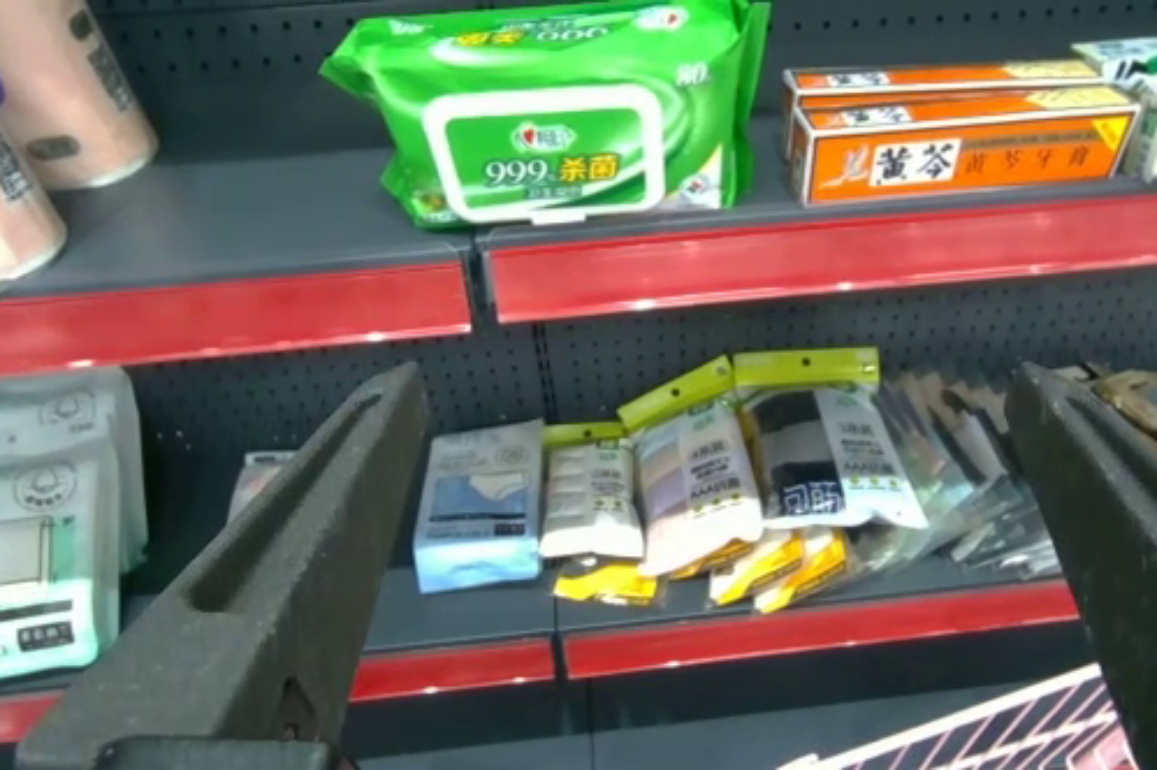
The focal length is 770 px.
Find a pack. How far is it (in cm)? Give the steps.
Position in the image: (15, 502)
Edge pixels: (18, 446), (18, 673)
Apparent size = 673 - 446 = 227 px
Real size: about 21.5 cm
Distance = focal length * real size / apparent size = 770 * 21.5 / 227 = 72.9 cm
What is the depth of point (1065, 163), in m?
0.45
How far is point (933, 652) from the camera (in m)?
1.11
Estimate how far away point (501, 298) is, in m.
0.43
